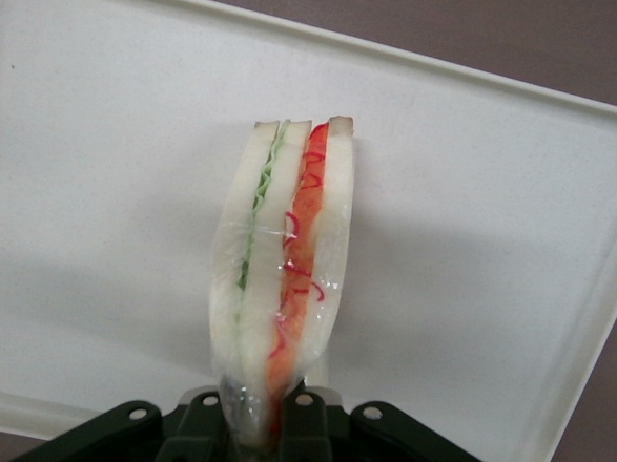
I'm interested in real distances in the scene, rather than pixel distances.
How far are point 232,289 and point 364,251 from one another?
0.386ft

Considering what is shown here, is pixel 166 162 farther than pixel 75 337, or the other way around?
pixel 75 337

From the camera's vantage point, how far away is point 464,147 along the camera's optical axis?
0.726 feet

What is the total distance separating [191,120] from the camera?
0.709 ft

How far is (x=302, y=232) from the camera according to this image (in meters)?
0.139

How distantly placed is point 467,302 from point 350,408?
0.098 metres

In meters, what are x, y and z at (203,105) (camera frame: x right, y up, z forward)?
(-0.055, 0.066, 0.215)

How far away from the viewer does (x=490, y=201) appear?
0.228 metres

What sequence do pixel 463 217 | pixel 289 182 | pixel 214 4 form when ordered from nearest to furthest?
pixel 289 182, pixel 214 4, pixel 463 217

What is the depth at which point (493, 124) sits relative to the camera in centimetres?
21.9

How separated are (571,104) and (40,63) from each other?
27.8cm

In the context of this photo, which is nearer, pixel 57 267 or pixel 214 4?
pixel 214 4

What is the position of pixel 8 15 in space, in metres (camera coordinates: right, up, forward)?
(-0.151, 0.108, 0.203)

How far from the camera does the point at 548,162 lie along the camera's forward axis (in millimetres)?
224

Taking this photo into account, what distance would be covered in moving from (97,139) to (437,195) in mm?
188

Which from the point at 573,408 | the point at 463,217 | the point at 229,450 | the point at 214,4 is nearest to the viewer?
the point at 229,450

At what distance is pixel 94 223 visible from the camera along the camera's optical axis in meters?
0.227

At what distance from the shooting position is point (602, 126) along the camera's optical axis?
220mm

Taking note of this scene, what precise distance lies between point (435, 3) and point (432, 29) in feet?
0.040

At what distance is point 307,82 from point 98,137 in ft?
0.380

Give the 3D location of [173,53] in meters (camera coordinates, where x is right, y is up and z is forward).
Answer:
(-0.069, 0.091, 0.209)

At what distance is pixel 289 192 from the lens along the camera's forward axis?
0.150m

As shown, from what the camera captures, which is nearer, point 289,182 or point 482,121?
point 289,182
